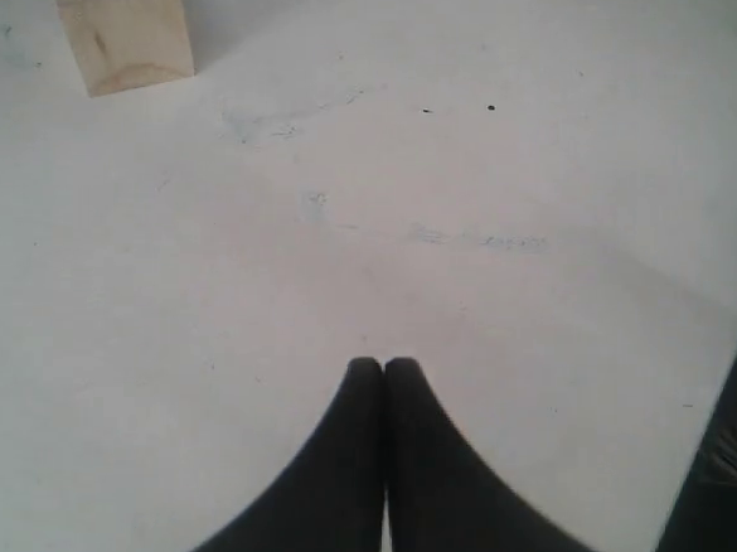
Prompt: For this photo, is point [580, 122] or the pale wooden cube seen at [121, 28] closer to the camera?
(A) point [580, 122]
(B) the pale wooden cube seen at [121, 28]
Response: B

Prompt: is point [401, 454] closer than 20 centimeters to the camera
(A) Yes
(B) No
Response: A

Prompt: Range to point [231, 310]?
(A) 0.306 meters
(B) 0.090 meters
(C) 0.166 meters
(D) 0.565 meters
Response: A

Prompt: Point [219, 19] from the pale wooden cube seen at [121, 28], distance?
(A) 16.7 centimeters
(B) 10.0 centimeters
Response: B

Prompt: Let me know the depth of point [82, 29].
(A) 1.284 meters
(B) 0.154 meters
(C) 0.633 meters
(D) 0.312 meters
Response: D

